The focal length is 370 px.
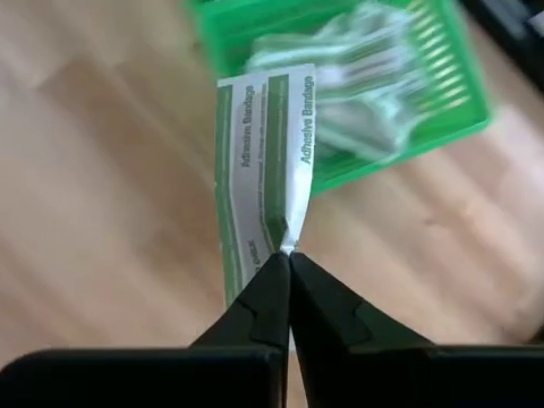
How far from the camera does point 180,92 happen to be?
0.782 ft

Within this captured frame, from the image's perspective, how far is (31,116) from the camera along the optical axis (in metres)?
0.216

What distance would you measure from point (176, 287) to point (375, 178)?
158mm

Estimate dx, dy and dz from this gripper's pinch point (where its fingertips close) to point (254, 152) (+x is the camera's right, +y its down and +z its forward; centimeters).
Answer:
(-1.1, -3.4, 0.3)

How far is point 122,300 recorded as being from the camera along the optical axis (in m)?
0.222

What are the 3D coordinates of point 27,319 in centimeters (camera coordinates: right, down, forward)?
(-14.5, 6.8, 20.9)

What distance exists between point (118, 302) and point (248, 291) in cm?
17.5

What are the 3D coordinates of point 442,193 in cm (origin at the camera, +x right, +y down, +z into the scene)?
(12.8, -0.8, 28.1)

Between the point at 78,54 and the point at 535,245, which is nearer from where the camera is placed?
the point at 78,54

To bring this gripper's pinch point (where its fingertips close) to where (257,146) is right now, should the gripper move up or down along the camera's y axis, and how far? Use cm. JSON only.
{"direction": "up", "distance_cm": 3.6}

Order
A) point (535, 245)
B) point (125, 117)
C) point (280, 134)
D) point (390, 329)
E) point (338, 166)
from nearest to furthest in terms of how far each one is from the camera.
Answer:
point (390, 329), point (280, 134), point (338, 166), point (125, 117), point (535, 245)

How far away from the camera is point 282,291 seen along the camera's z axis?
0.257 feet

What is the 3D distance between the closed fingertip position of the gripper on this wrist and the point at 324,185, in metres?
0.097

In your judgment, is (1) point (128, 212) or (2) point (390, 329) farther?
(1) point (128, 212)

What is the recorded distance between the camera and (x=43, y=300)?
0.211m

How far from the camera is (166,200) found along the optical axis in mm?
232

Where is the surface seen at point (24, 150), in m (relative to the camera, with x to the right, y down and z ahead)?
(-0.151, -0.033, 0.214)

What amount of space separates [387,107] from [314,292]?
167 millimetres

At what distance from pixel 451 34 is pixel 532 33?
0.110m

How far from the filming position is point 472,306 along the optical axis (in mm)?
281

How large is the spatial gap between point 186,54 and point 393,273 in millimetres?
210

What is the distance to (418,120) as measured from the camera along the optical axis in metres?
0.221

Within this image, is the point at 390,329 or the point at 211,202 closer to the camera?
the point at 390,329

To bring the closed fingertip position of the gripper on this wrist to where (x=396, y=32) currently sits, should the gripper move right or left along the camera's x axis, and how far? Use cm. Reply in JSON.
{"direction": "right", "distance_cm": 6.7}

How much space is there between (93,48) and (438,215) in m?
0.267

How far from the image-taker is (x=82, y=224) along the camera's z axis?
21.9cm

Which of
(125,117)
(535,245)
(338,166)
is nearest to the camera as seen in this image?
(338,166)
